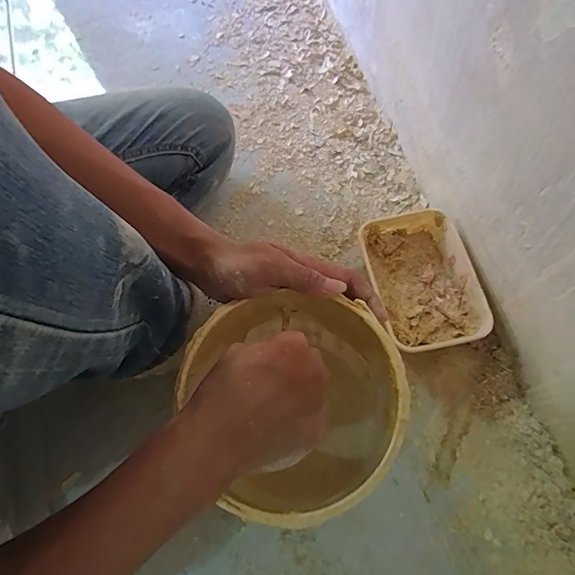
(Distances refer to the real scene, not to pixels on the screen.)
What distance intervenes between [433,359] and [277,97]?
485mm

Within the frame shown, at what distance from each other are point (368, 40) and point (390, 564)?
2.317ft

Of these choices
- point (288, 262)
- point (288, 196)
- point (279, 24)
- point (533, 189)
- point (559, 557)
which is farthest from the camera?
point (279, 24)

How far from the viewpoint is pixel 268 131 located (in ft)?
2.224

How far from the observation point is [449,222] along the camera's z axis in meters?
0.525

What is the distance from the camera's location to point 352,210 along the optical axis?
1.988 ft

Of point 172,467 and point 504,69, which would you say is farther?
point 504,69

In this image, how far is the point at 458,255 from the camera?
0.522m

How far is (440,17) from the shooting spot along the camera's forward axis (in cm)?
45.8

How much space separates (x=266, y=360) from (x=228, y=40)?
693 millimetres

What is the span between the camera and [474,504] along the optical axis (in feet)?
1.490

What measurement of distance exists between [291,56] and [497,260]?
51.4 centimetres

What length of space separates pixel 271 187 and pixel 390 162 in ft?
0.591

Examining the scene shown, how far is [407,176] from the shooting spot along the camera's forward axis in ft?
2.031

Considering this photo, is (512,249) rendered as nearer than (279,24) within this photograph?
Yes

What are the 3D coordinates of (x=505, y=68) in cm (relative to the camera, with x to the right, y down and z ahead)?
(19.5, -19.6, 38.0)

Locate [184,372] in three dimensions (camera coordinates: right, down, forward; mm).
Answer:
(-82, 68, 341)

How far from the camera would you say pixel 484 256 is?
496 mm

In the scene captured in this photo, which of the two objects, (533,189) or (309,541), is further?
(309,541)

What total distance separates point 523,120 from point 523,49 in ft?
0.188

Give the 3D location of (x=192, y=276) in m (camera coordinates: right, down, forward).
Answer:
(-0.086, -0.010, 0.386)

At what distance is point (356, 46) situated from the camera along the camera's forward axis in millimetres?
716

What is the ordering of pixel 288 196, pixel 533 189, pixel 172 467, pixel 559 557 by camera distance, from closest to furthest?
pixel 172 467 < pixel 533 189 < pixel 559 557 < pixel 288 196
